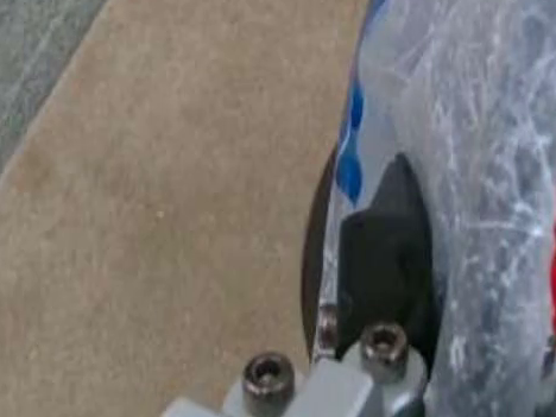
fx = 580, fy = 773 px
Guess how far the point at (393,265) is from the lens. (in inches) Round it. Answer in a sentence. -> The distance between the lens and the point at (393,265) is 4 inches.
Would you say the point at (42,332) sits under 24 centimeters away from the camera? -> No
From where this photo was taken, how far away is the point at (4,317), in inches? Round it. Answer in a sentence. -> The distance between the lens and the point at (4,317) is 22 inches.
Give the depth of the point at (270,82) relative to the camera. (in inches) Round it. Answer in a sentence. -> Relative to the camera, the point at (270,82) sits at a depth of 24 inches.
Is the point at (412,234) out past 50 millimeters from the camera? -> Yes
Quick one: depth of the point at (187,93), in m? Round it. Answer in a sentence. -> The camera is separated from the point at (187,93) by 0.62 meters.
